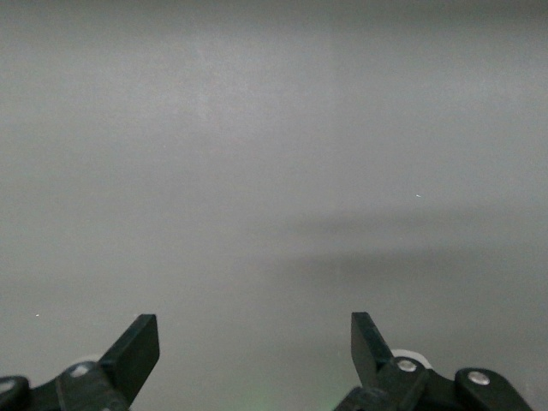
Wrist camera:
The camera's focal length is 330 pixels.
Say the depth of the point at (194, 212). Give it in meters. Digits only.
0.571
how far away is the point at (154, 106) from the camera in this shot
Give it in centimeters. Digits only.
53.7
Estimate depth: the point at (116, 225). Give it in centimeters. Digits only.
57.9
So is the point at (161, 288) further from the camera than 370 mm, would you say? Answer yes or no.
yes
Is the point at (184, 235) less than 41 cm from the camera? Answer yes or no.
no
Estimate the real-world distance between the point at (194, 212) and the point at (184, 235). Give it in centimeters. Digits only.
4.6
